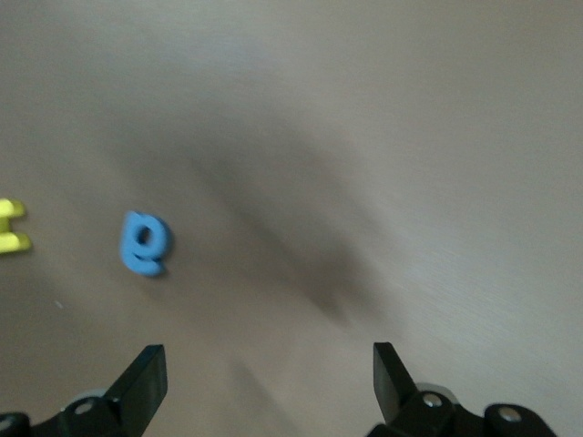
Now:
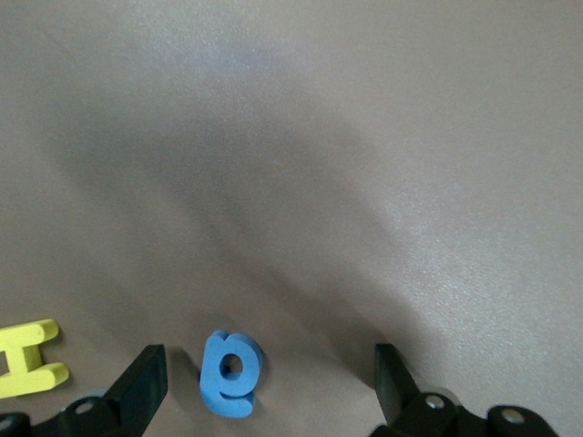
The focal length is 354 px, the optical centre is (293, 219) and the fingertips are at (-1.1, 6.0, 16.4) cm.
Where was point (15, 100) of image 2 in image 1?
out of view
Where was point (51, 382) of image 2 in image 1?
[15, 245]
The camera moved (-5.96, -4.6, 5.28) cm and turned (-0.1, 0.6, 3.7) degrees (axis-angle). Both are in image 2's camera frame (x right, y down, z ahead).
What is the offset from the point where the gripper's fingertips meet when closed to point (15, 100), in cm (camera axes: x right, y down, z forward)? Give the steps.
Same point in image 1: out of view, so can't triangulate
Depth ≈ 15.5 cm
Right of the camera ≈ -12.4 cm
Down from the camera ≈ -5.3 cm
From the fingertips = (right, down, depth) − fingertips = (-12.4, -5.3, 15.5) − (-1.1, 6.0, 16.4) = (-11.3, -11.3, -0.9) cm
Between the fingers? no
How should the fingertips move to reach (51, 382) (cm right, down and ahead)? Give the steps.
Same point in image 1: (15, 245)
Lens distortion: small
Without the rotation = (15, 245) rotated by (0.1, -0.6, -3.7) degrees = (11, 263)
Parallax in y = 263 − 382 = -119 px
Pixels from centre = 263 − 219 = 44 px
Depth = (focal length × move down − pixels from centre × move ahead) ÷ parallax = (354 × (-4.6) − 44 × 5.28) ÷ (-119) = (-1628.4 − 232.32) ÷ (-119) = -1860.72 ÷ (-119) = 15.6 cm
Right of the camera ≈ -10.8 cm
Down from the camera ≈ 7.3 cm
From the fingertips = (right, down, depth) − fingertips = (-10.8, 7.3, 15.6) − (-1.1, 6.0, 16.4) = (-9.7, 1.3, -0.8) cm
Between the fingers? no
